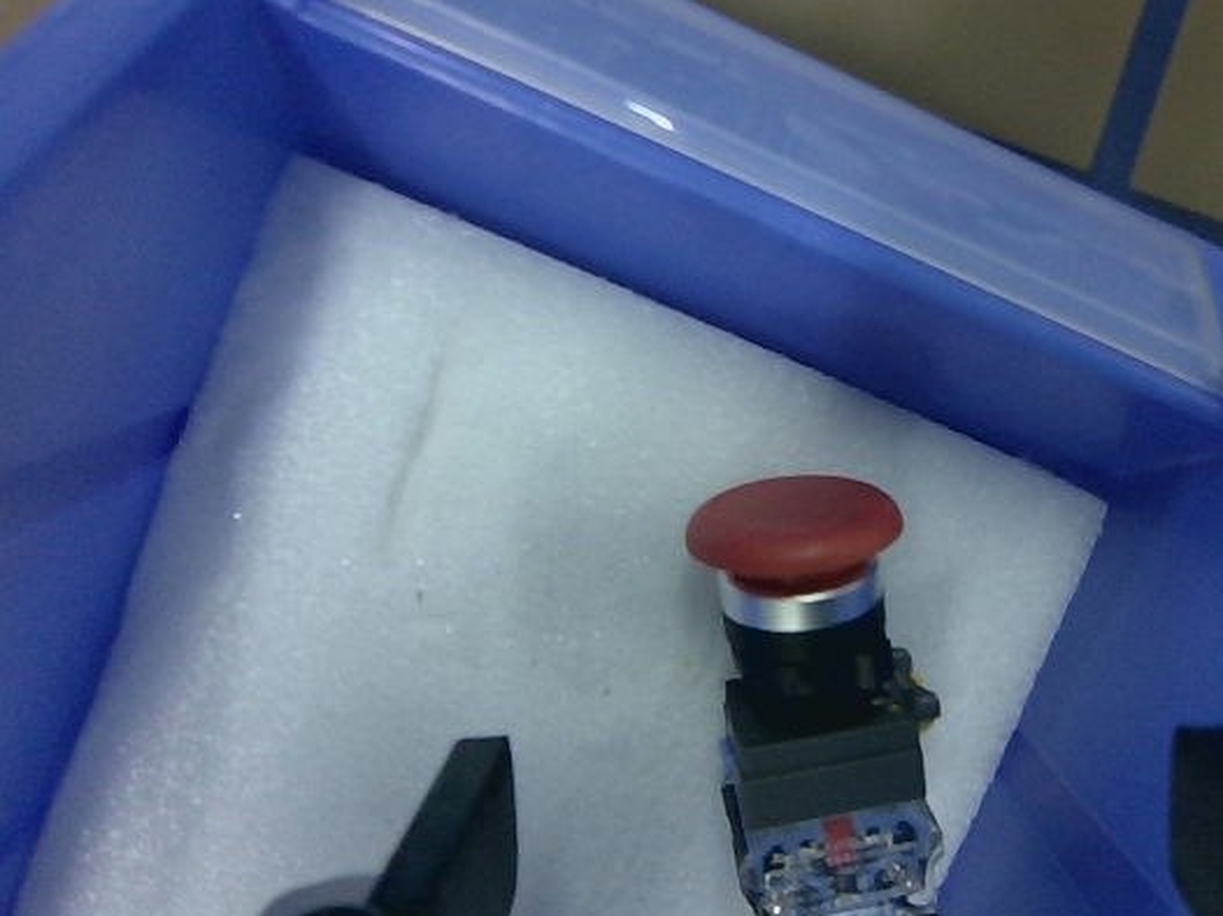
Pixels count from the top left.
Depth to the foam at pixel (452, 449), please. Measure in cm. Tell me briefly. 19.9 cm.
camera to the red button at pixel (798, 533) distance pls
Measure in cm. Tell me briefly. 17.9 cm or so.
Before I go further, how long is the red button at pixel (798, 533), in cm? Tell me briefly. Probably 3.6 cm.
